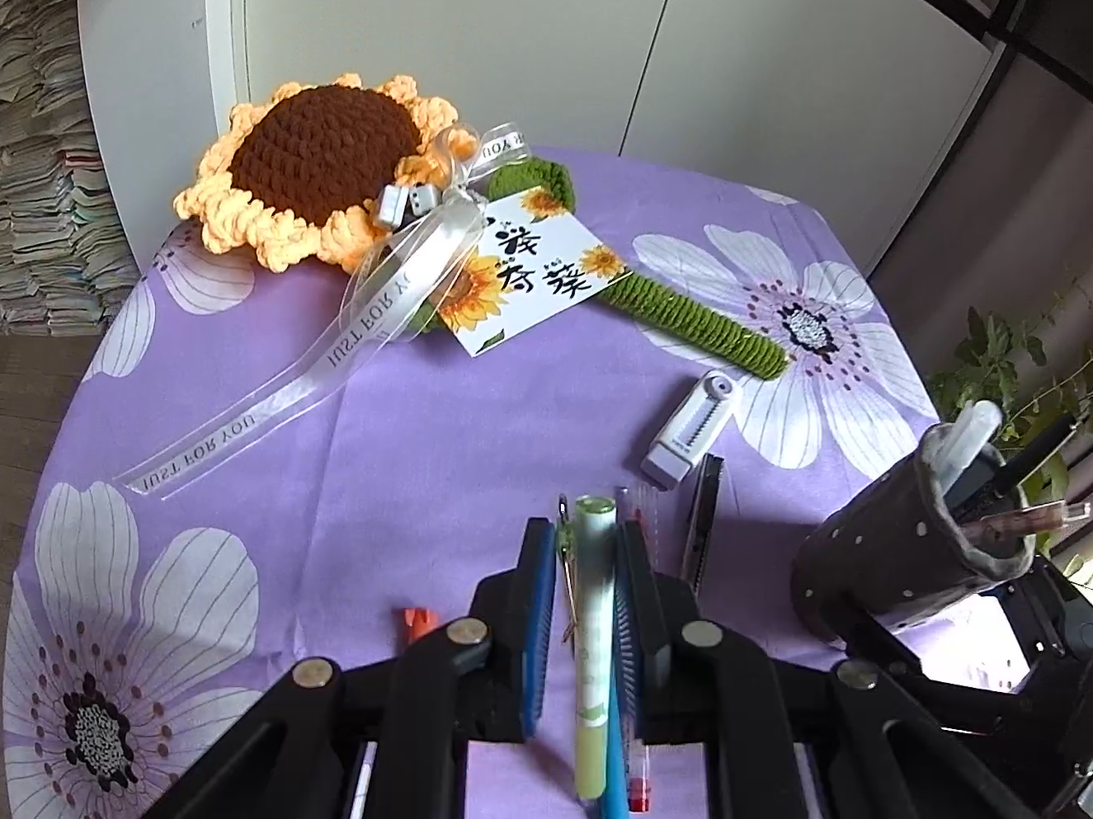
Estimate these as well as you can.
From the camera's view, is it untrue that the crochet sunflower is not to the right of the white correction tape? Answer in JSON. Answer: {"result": "no"}
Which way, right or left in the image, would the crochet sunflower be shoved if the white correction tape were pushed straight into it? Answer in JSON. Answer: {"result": "left"}
